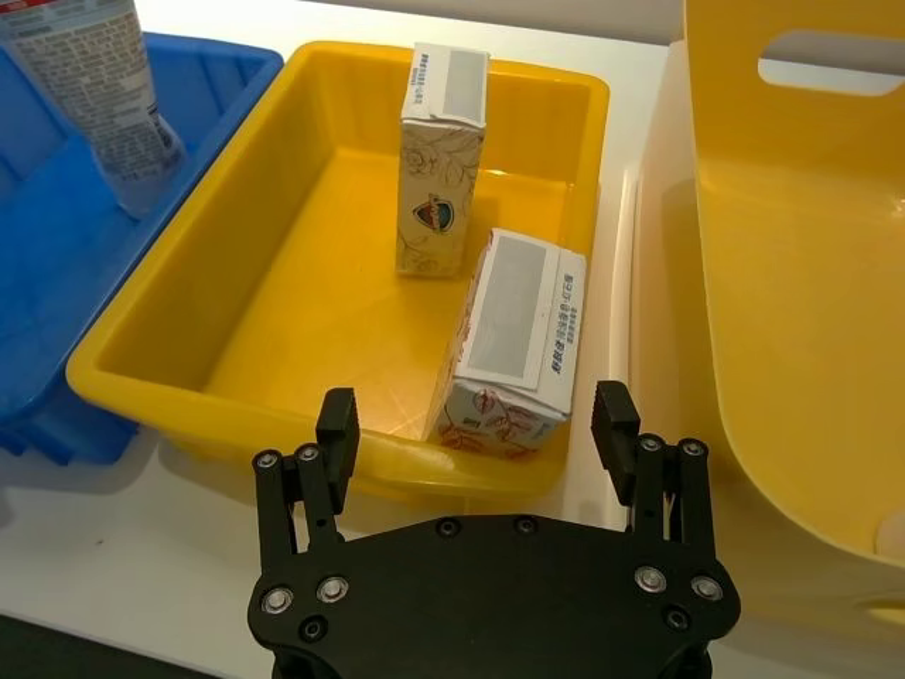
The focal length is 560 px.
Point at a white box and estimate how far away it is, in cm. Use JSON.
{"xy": [444, 105], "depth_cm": 22.1}
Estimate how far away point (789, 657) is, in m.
0.20
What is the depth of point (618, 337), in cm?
28.6
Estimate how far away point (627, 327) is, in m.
0.29
